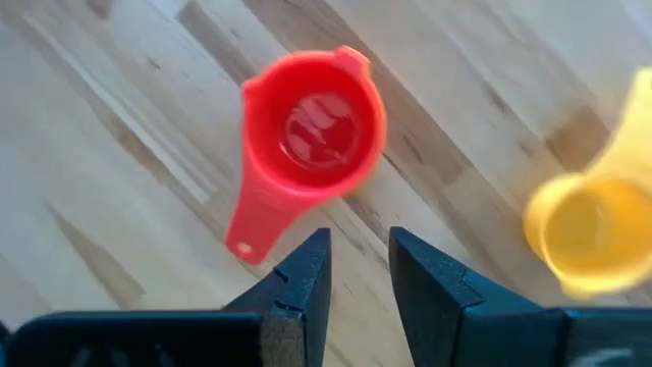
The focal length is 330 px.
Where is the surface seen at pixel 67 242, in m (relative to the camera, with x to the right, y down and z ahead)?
(-0.230, 0.050, 0.284)

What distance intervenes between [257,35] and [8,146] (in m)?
0.23

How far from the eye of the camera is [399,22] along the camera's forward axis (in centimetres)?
22.8

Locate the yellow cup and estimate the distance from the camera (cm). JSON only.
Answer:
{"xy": [590, 229], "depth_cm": 23.3}

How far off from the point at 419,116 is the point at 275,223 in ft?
0.41

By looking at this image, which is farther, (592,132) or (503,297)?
(592,132)

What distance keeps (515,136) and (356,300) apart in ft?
0.56

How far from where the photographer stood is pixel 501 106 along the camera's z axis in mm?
229

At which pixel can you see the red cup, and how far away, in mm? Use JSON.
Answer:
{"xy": [313, 128], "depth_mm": 234}

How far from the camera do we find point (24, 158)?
10.86 inches

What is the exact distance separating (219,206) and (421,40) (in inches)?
7.70

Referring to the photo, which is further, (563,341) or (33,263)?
(33,263)

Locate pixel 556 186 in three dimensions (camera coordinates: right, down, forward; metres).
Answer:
(0.146, 0.001, 0.214)

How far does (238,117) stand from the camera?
0.25 metres

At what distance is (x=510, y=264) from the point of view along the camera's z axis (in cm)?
24.6

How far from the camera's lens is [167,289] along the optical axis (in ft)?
0.92

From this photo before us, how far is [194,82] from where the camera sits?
0.25 m

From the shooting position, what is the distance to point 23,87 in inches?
10.47

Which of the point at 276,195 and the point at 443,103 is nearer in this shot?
the point at 276,195
